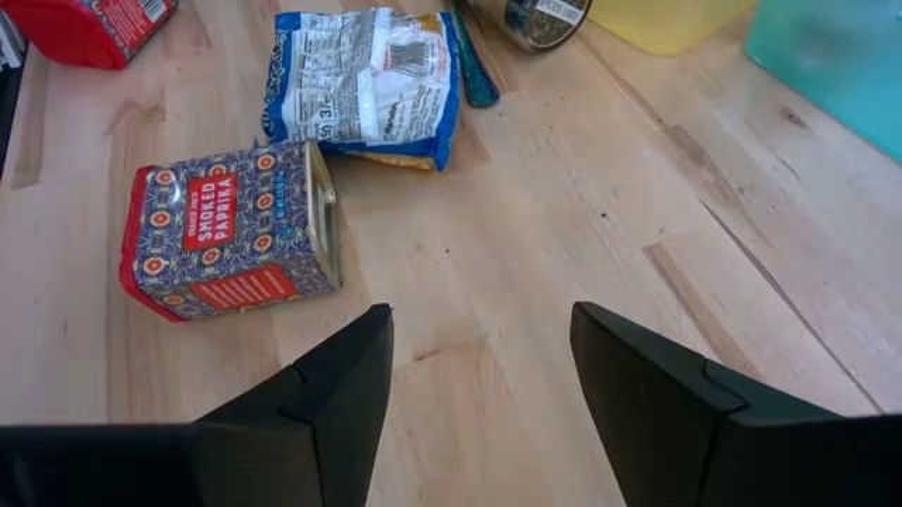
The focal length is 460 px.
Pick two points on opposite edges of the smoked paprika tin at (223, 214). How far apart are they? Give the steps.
True size ≈ 7.2 cm
Opposite edges: (213, 156), (240, 310)
Size in pixels = sqrt((240 - 213)^2 + (310 - 156)^2) = 156 px
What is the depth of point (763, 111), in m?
0.266
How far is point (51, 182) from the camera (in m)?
0.267
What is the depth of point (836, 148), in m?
0.248
